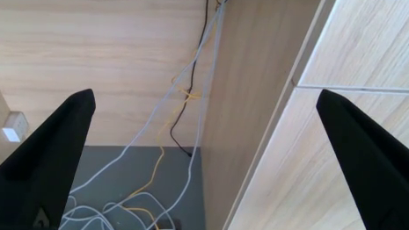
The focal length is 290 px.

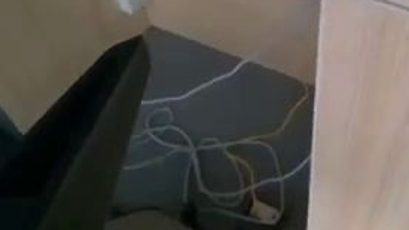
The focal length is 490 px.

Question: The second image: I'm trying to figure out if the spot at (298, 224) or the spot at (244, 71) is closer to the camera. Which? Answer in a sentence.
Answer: Between the spot at (244, 71) and the spot at (298, 224), the nearer to the camera turns out to be the spot at (298, 224).

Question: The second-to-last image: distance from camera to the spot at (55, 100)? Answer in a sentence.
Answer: The estimated depth of the spot at (55, 100) from the camera is 1.069 m.

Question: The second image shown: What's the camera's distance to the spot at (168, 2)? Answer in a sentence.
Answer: Seen from the camera, the spot at (168, 2) lies at a depth of 1.429 m.

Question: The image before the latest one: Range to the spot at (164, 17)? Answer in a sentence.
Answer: Looking through the camera, the spot at (164, 17) is about 0.853 m away.

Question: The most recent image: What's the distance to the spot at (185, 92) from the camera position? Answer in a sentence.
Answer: In camera coordinates, the spot at (185, 92) has a depth of 1.414 m.

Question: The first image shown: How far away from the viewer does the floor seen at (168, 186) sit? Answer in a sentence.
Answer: The z-distance from the camera to the floor seen at (168, 186) is 1.181 m.

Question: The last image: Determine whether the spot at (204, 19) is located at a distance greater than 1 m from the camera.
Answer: yes

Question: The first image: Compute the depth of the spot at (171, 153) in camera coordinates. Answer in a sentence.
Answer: From where the picture was taken, the spot at (171, 153) is about 1.272 m away.

